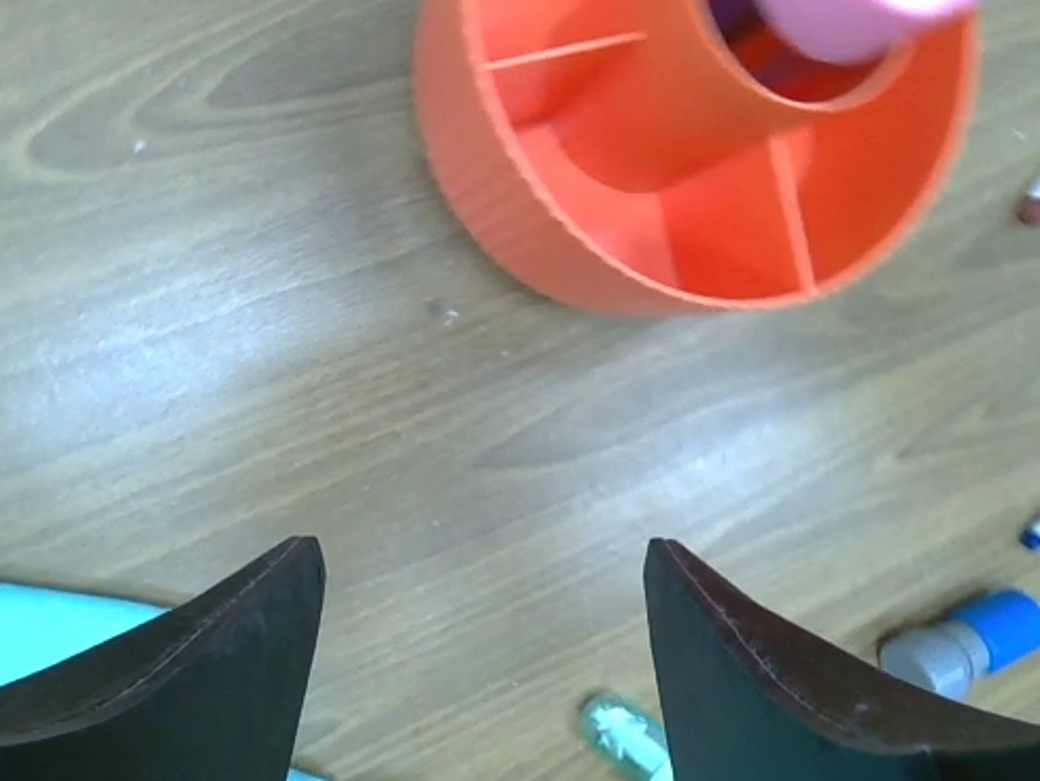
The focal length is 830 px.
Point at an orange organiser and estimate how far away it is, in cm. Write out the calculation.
Position in the image: (612, 149)
Opposite edges: (421, 124), (964, 124)
Apparent span = 964 - 421 = 543 px
True span: about 15.4 cm
Distance = focal length * true span / apparent span = 830 * 15.4 / 543 = 23.5 cm
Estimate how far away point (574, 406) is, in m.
0.31
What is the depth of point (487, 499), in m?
0.30
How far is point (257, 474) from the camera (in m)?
0.28
